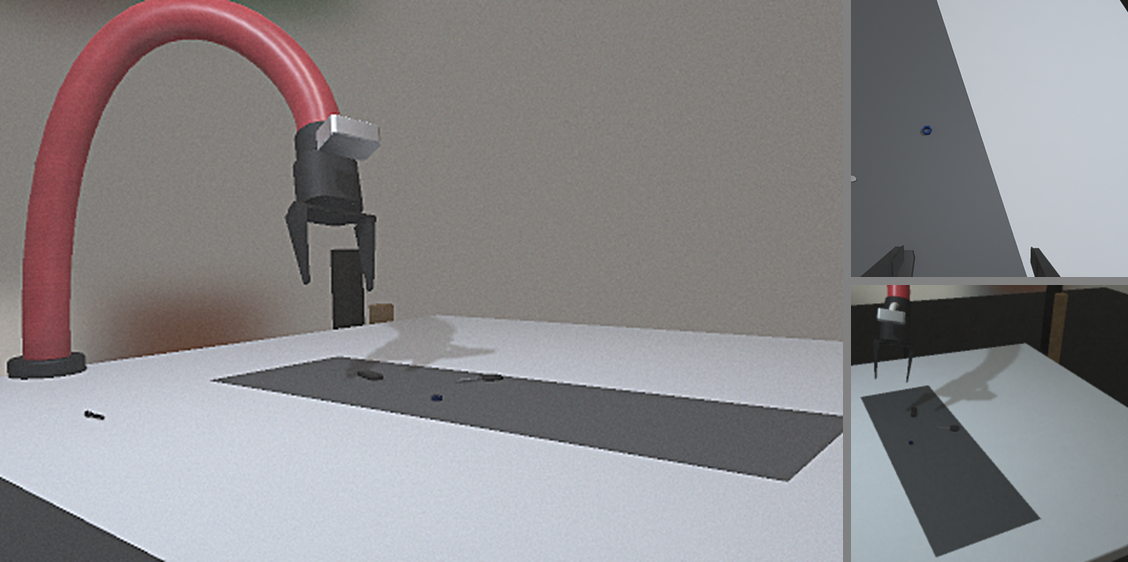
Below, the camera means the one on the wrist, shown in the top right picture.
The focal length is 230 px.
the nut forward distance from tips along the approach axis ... 14.5 centimetres.
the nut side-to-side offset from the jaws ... Left 5.9 centimetres.
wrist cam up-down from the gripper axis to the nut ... Up 6.4 centimetres.
